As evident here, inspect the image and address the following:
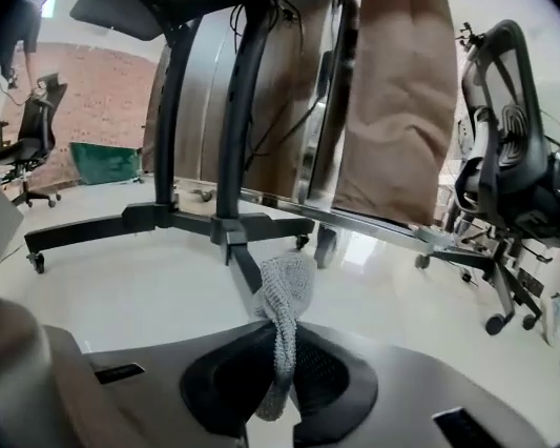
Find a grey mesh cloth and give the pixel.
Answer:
(284, 292)

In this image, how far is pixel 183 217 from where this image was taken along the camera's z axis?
14.76 inches

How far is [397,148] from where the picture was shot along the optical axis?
298mm

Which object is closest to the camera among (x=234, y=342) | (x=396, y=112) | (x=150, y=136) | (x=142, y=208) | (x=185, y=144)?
(x=234, y=342)

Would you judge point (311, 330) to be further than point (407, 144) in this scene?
No

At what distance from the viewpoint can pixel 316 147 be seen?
356 millimetres

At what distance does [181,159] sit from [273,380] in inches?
33.03

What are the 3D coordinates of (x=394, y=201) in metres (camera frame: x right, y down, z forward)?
(0.281, -0.061, 0.340)

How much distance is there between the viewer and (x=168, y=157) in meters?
0.354

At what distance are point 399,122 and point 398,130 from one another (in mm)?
20

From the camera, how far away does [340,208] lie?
39.7 cm

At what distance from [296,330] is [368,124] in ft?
1.359

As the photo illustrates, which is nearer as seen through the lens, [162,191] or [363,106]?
[363,106]

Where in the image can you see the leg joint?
(226, 229)

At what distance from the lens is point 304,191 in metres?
0.407

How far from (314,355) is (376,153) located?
15.78 inches

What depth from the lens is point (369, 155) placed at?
1.075ft

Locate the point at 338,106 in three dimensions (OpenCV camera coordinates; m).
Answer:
(0.136, -0.281, 0.322)

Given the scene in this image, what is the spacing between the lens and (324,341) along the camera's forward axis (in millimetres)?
74
